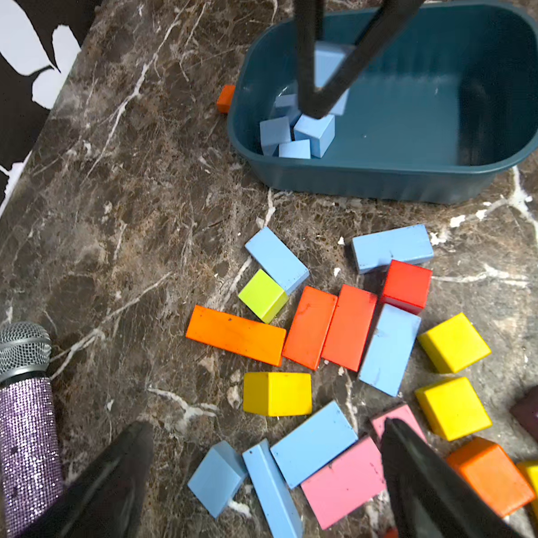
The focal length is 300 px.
To reach the broader blue block seen at (314, 443), which way would the light blue cube seen at (219, 477) need to slide across the image, right or left? -> right
For the yellow cube seen at (452, 406), the stationary target, which direction must the light blue cube seen at (219, 477) be moved horizontally in the image? -> right
left or right: which way does the yellow cube seen at (452, 406) go to reach the pink block seen at (347, 483)? -> left
